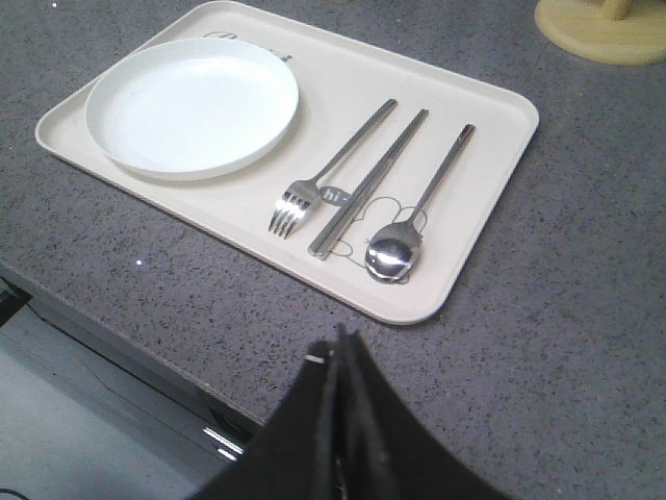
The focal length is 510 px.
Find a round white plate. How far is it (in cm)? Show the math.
Location: (193, 108)
Opposite edges: (88, 129), (296, 88)
Apparent size = √((296 - 88)² + (129 - 88)²) = 212 px
Actual size ≈ 18.2 cm
Distance = focal length × actual size / apparent size = 510 × 18.2 / 212 = 43.8 cm
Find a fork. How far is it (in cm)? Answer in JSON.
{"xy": [292, 207], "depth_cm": 39.1}
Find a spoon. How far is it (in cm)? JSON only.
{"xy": [393, 249], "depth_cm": 36.8}
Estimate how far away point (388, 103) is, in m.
0.474
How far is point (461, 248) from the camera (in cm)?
37.8
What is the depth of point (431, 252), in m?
0.377
